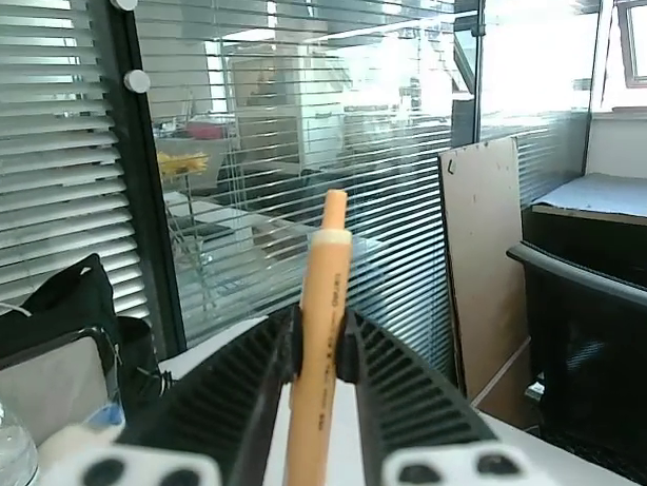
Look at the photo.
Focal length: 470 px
From the camera, how far is the surface at [518, 161]?
Somewhere near 1.32m.

Given 3m, is the surface at [419, 308] nearer the camera than that?
Yes

What distance is the surface at [63, 266] from the camera at?
I'd estimate 0.66m.

Distance, the surface at [335, 125] to the surface at [532, 196]?
My estimate is 0.76m.

